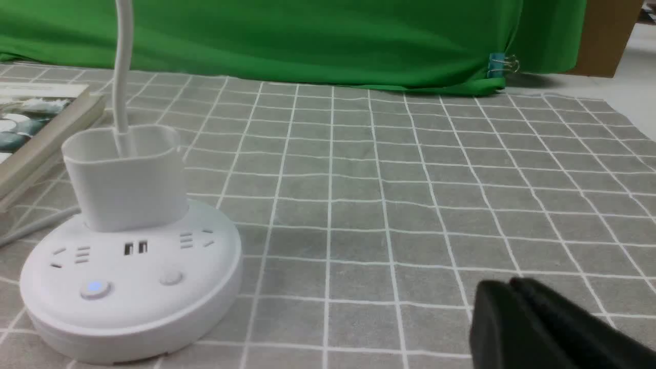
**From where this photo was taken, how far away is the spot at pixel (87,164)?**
Somewhere near 27.5 centimetres.

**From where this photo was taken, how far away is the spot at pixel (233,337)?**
Somewhere near 28.6 centimetres.

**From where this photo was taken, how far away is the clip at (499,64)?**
Somewhere near 61.0 centimetres.

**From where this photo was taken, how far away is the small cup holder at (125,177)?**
Somewhere near 28.5 centimetres.

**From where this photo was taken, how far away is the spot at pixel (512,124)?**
Somewhere near 57.0 centimetres.

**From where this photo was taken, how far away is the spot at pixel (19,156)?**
Somewhere near 37.8 centimetres.

